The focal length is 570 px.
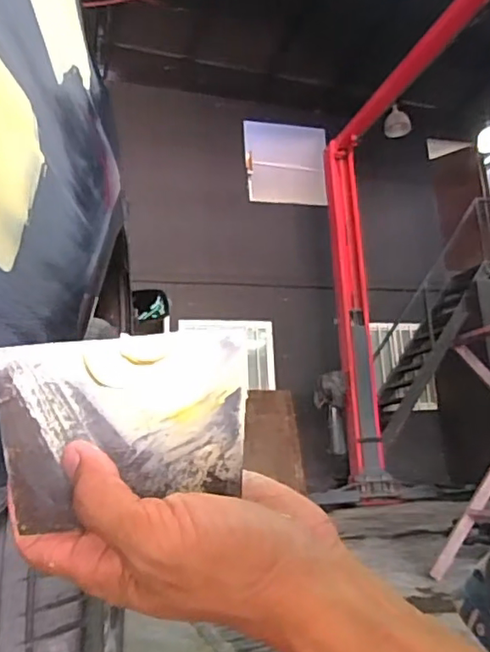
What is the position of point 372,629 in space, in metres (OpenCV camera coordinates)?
(0.049, 0.116, 0.223)

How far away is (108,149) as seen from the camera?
2.359 ft

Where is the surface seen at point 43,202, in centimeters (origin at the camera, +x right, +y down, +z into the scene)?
(-17.5, -10.7, 49.2)

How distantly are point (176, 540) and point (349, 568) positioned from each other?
3.01 inches

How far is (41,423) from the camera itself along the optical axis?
26.4cm

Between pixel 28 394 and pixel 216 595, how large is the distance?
0.125 metres

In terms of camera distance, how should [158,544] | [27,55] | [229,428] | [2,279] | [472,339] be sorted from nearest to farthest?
[158,544] → [229,428] → [2,279] → [27,55] → [472,339]

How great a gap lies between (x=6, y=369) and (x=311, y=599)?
16.8 centimetres

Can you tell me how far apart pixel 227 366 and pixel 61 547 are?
0.107 meters

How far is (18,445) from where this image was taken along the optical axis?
267 mm

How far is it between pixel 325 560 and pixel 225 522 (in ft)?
0.152

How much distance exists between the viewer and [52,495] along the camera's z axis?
26.2 centimetres

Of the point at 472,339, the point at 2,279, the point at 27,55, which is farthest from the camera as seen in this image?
the point at 472,339

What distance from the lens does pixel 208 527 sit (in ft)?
0.706

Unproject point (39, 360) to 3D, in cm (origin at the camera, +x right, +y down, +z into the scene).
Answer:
(-9.6, 1.6, 26.7)

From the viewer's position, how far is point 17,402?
0.872ft

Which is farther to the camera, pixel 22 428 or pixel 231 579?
pixel 22 428

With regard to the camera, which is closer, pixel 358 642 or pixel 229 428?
pixel 358 642

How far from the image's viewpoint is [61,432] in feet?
0.862

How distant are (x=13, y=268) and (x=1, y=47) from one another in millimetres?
167

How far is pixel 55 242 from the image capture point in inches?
20.78

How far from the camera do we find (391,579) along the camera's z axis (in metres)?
2.347

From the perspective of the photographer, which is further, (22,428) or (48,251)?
(48,251)
